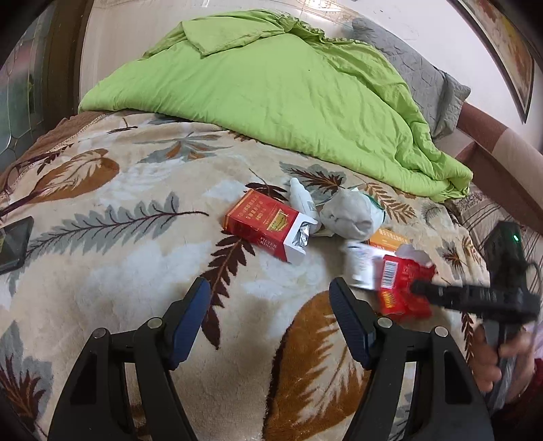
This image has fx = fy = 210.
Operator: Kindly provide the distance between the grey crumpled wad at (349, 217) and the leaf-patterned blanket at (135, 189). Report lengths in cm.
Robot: Looks like 24.9 centimeters.
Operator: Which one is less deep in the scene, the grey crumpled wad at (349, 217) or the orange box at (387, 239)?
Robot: The grey crumpled wad, I think.
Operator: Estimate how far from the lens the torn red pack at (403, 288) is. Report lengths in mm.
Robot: 177 millimeters, roughly.
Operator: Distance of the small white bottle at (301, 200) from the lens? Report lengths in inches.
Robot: About 10.1 inches.
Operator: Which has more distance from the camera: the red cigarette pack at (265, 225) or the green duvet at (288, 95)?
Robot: The farther one is the green duvet.
